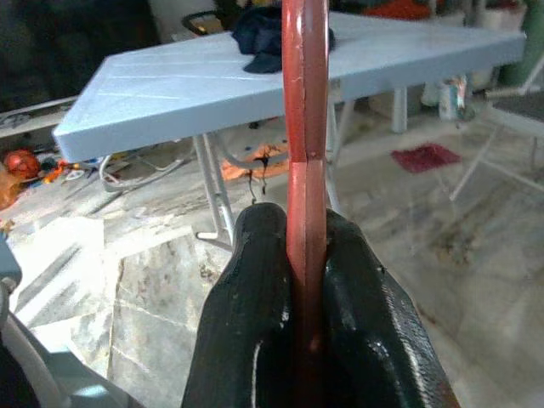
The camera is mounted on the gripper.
1. So how far away from us is the point at (x=480, y=53) in this picture?
577 mm.
2. So how far away from us is the point at (x=163, y=293) in this picture?
1150 mm.
3. So how far away from us is the point at (x=525, y=361) in this picture?
847 mm.
4. So how far away from us is the point at (x=310, y=259) in this picture?
70 mm.
5. So how far away from us is the point at (x=146, y=302) in this picture?
1130 mm.
